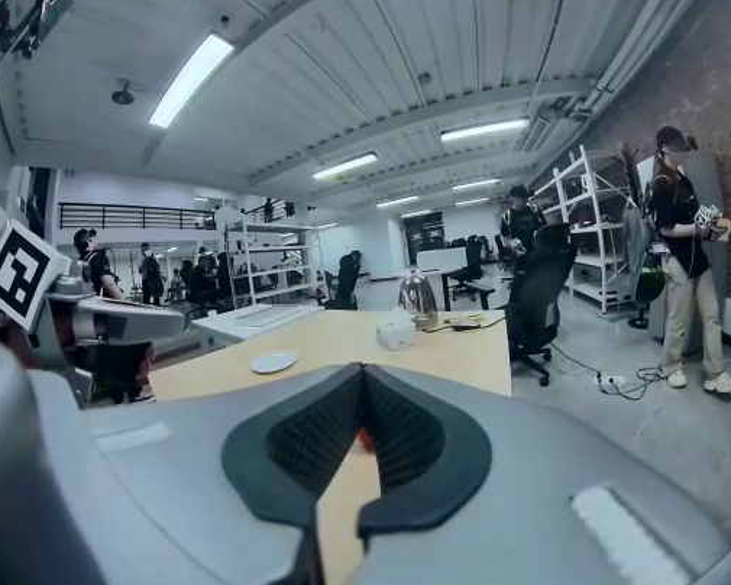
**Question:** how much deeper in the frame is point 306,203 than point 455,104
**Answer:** 2.95 metres

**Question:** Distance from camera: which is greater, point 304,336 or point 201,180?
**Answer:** Point 201,180

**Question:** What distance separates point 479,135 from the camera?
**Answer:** 2.92 metres

